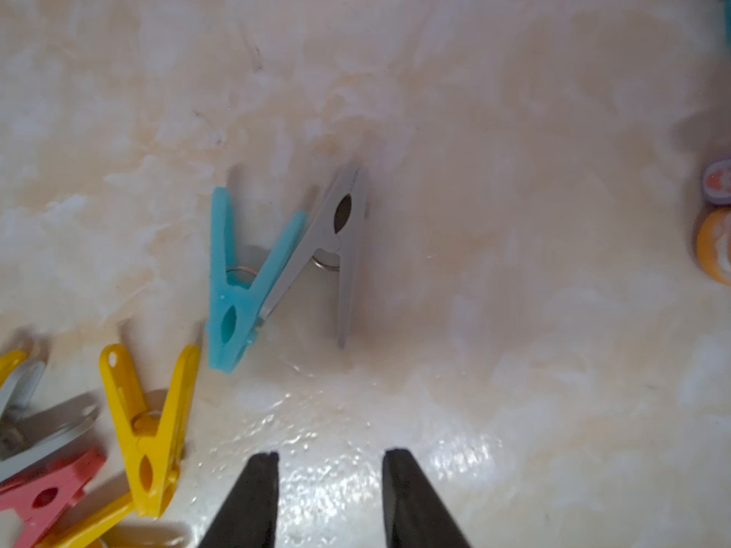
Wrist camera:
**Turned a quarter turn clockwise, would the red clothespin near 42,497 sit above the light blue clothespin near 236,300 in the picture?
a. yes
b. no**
a.

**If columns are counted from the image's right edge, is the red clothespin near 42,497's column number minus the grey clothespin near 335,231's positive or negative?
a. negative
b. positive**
b.

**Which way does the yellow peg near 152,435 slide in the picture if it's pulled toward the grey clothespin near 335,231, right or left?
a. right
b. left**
a.

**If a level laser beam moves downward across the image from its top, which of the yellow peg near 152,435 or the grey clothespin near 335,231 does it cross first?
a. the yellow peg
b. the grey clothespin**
b.

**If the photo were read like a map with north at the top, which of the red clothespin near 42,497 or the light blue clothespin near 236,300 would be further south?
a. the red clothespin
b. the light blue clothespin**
a.

